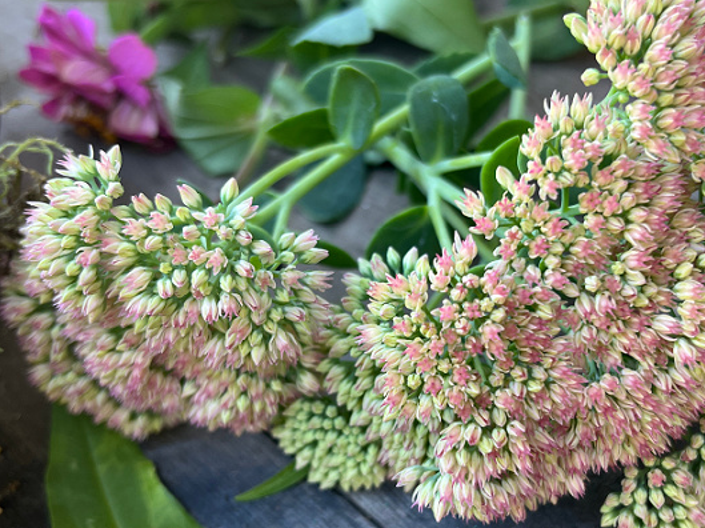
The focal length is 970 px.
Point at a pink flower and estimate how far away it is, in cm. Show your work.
Pixel: (96, 80)
Edge pixels: (37, 22), (171, 142)
Apparent size = √((171 − 37)² + (142 − 22)²) = 180 px
True size ≈ 5.3 cm
Distance from the camera = focal length × true size ÷ apparent size = 970 × 5.3 ÷ 180 = 28.6 cm
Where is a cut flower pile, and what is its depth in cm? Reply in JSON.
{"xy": [504, 304], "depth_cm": 19.7}
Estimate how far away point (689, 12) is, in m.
0.198
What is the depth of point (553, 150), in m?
0.199
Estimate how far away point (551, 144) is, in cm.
19.9
